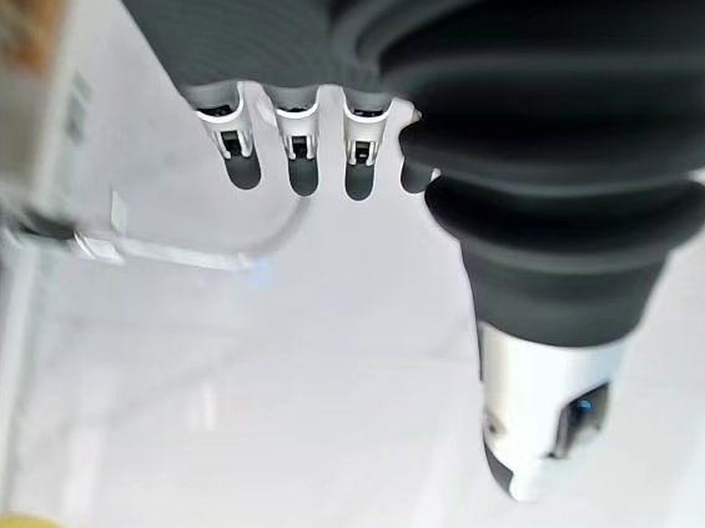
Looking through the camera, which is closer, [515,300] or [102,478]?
[515,300]

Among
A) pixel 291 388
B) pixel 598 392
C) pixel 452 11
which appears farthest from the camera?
pixel 291 388

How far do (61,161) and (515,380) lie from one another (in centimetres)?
62.5

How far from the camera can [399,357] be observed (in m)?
0.780

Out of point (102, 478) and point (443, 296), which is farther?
point (443, 296)

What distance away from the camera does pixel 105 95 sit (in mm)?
530

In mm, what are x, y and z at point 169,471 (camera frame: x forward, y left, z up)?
(631, 299, -338)

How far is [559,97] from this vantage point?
5.0 cm

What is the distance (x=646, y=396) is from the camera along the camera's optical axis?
2.606 feet

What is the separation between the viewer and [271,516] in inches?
28.19

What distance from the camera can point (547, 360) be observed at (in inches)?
2.67

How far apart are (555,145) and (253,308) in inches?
25.06

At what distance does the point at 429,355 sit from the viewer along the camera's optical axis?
0.811 m

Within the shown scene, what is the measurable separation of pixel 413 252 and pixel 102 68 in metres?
0.557

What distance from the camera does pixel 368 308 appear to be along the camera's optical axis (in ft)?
2.416

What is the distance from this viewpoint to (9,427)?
535 millimetres

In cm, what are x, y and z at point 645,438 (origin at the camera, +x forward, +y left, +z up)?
(81.4, -64.1, -38.3)

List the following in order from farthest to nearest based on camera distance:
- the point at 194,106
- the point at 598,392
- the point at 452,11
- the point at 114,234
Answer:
the point at 114,234
the point at 194,106
the point at 598,392
the point at 452,11

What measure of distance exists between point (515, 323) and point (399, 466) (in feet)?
2.858

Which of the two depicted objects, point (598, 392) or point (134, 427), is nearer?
point (598, 392)

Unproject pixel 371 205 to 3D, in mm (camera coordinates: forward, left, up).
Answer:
(708, -33, 106)

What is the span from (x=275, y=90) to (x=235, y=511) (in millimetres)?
779

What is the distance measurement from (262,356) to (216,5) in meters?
0.651
